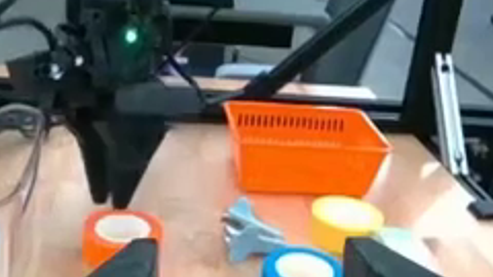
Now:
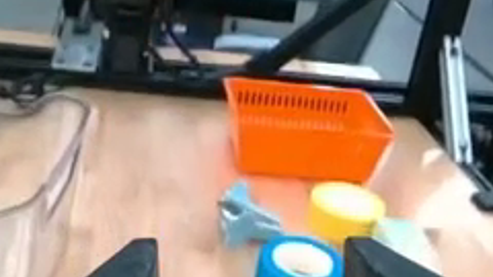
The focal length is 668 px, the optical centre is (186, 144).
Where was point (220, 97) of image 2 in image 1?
[222, 121]
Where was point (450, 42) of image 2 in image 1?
[441, 59]
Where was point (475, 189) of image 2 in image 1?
[471, 199]
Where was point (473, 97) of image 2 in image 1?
[467, 111]
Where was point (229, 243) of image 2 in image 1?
[233, 257]
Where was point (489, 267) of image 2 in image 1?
[488, 273]
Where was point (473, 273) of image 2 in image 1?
out of view
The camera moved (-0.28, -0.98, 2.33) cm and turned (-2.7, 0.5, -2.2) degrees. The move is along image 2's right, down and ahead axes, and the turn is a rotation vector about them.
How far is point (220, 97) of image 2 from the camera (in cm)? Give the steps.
In image 1: (222, 121)
Lens distortion: small
With the camera's turn undone = (222, 121) rotated by (2.7, -0.5, 2.2) degrees = (218, 91)
Disparity in y = 91 - 97 = -6 px, too small to triangulate
Depth by eye ≈ 77.2 cm
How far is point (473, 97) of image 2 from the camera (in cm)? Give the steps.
In image 1: (467, 111)
Lens distortion: small
With the camera's turn undone = (467, 111) rotated by (2.7, -0.5, 2.2) degrees = (463, 90)
Disparity in x = 463 - 473 = -10 px
Pixels from centre = 463 - 186 = 277 px
Depth = (focal length · move right - pixels from centre · move ahead) / disparity = (668 · (-0.28) - 277 · 2.33) / (-10) = (-187.04 - 645.41) / (-10) = -832.45 / (-10) = 83.2 cm
